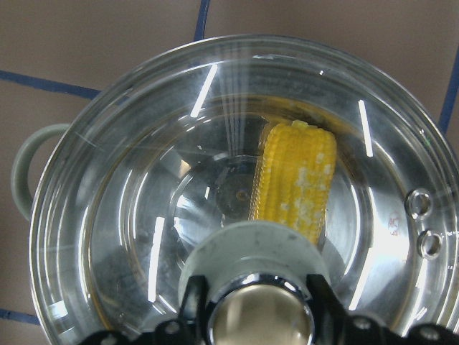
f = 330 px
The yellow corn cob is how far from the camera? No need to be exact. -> 222 mm
